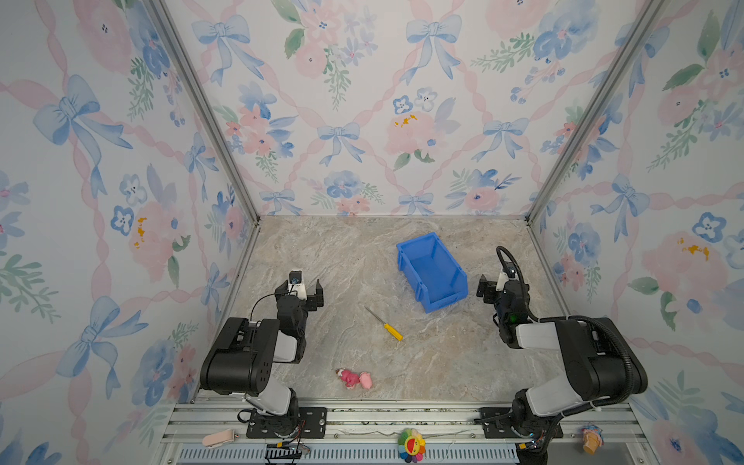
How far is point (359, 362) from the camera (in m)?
0.858
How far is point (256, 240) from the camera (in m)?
1.161
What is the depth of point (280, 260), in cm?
108.9
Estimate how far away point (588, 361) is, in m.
0.465
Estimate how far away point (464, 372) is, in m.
0.838
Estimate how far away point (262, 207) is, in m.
1.226
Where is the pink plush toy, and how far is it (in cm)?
(350, 379), 79.3 cm
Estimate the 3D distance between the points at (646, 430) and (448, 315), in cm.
55.8
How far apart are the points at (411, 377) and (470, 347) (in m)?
0.208
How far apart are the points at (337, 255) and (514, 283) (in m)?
0.619
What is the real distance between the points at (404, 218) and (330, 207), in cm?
31.7
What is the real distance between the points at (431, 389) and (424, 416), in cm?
6.9
